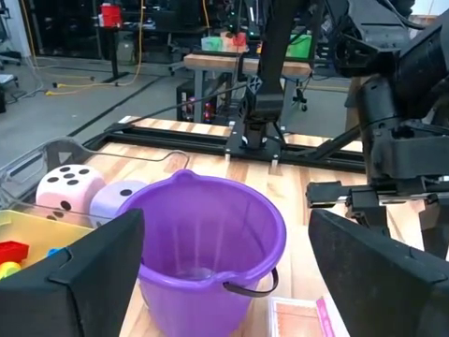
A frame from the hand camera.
Seen from my wrist camera, is the purple cup near (x=210, y=233) above or below my line, and how far? Tell me briefly. Answer: Move 152 mm down.
how far sideways is the purple cup near (x=210, y=233) from the tool tip
Tell me briefly. Answer: That's 1 mm to the left.
The purple cup near (x=210, y=233) is how far from the camera? Tell me briefly. Answer: Looks like 388 mm.
